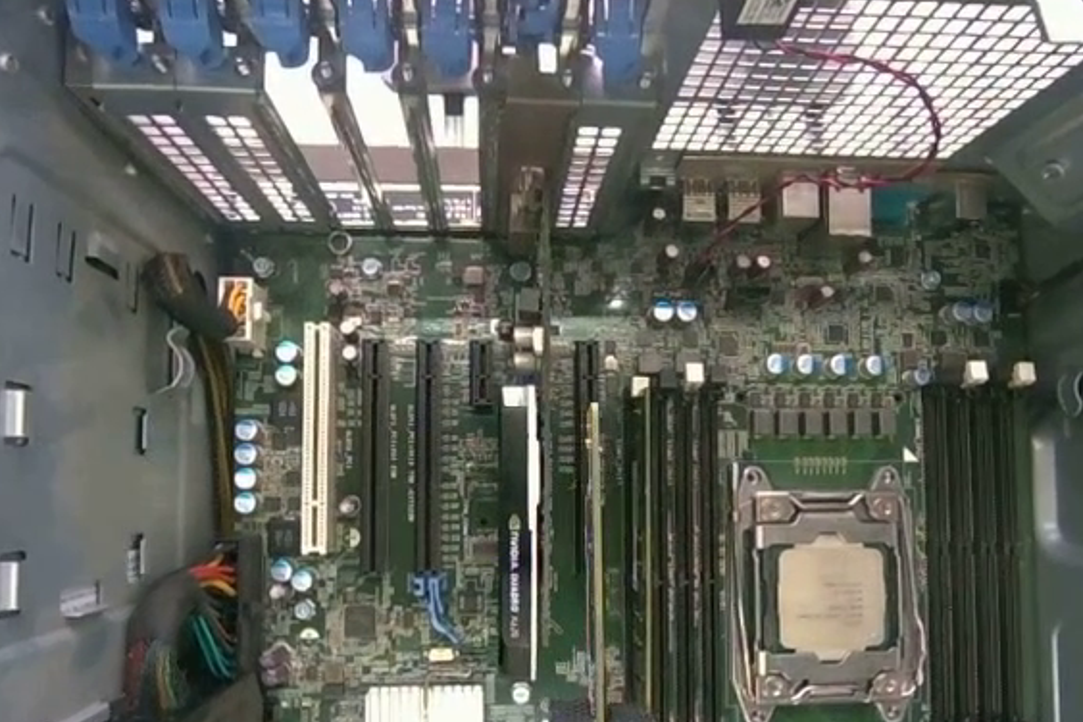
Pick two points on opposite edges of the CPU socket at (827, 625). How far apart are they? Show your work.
True size ≈ 8.3 cm
Edges: (827, 491), (827, 703)
Size in the image = 703 - 491 = 212 px
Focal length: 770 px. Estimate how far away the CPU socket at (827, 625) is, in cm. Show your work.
Depth = focal length × true size / size in the image = 770 × 8.3 / 212 = 30.1 cm
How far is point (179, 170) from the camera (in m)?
0.24
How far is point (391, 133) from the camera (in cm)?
21.8
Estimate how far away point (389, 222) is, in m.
0.29
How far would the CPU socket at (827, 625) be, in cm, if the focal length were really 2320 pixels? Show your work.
Depth = focal length × true size / size in the image = 2320 × 8.3 / 212 = 90.8 cm
